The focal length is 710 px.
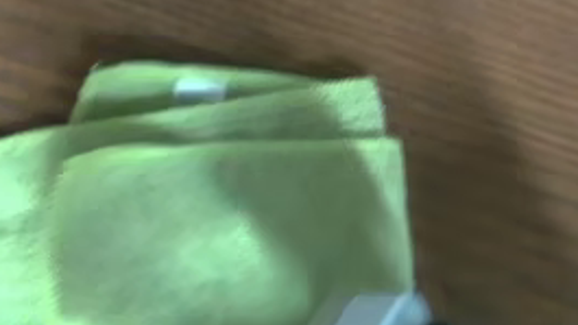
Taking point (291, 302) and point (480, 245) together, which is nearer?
point (291, 302)

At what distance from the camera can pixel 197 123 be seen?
264 millimetres

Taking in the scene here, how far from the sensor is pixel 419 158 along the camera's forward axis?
1.053 ft

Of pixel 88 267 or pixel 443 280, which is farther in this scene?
pixel 443 280

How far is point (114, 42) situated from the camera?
0.265m

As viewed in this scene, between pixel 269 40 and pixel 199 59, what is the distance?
3.2cm

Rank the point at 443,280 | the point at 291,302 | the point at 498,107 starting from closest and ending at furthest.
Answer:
the point at 291,302 → the point at 443,280 → the point at 498,107

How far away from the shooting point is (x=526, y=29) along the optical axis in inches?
13.95

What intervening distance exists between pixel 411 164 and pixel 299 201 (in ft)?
0.214

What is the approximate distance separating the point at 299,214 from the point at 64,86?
4.01 inches

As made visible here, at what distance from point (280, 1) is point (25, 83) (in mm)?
110

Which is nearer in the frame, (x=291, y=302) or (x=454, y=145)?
(x=291, y=302)

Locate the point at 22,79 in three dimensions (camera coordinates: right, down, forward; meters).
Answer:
(-0.096, -0.030, 0.249)

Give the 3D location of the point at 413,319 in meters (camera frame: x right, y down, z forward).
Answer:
(0.028, 0.035, 0.162)

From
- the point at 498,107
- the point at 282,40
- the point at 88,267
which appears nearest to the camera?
the point at 88,267

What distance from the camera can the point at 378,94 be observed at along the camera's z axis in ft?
1.031

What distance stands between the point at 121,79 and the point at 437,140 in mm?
147

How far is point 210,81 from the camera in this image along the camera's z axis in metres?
0.271

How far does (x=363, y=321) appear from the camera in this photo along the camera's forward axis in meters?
0.162

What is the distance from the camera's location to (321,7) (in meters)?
0.305

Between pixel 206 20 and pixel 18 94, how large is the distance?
0.259 ft

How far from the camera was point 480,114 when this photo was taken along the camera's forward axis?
33.7 centimetres

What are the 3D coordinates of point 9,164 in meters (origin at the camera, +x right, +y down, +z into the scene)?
(-0.097, 0.001, 0.240)
